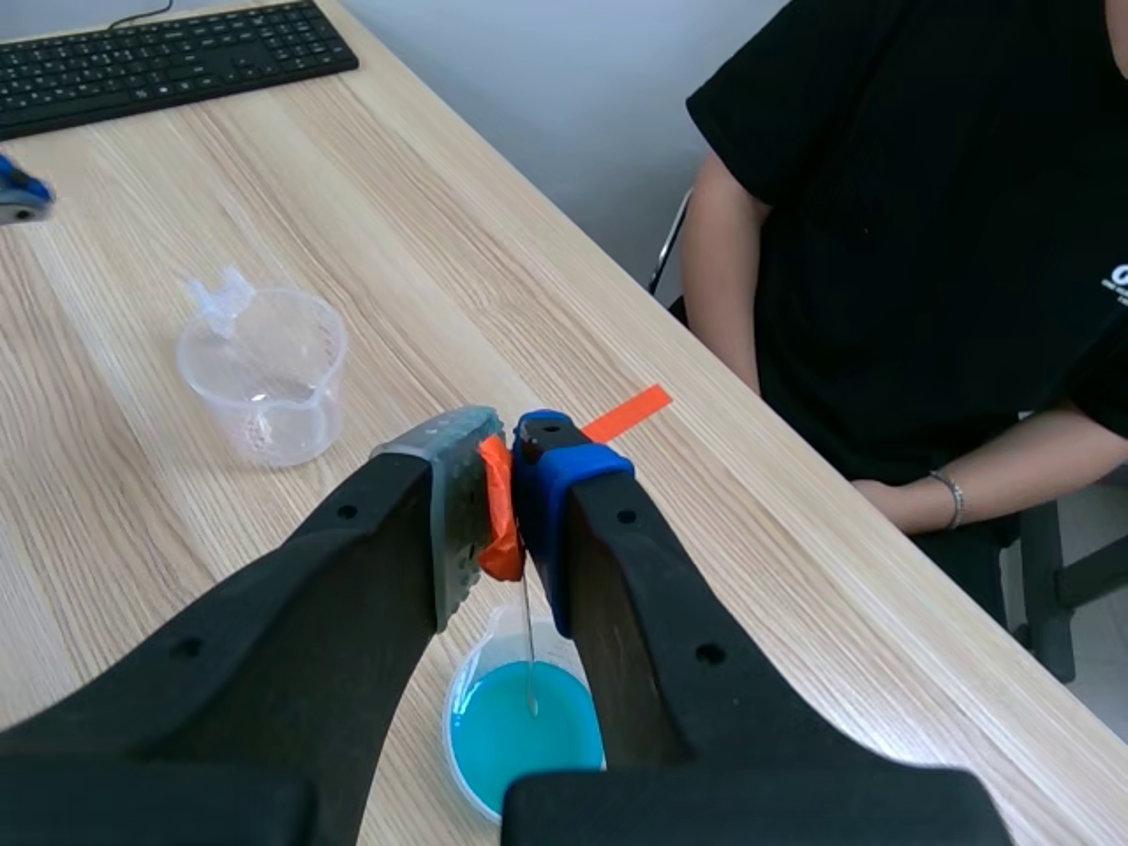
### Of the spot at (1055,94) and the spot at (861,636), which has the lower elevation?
spot at (861,636)

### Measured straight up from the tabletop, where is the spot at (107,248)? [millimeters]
0

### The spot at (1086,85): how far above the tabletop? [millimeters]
212

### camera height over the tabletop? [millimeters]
419

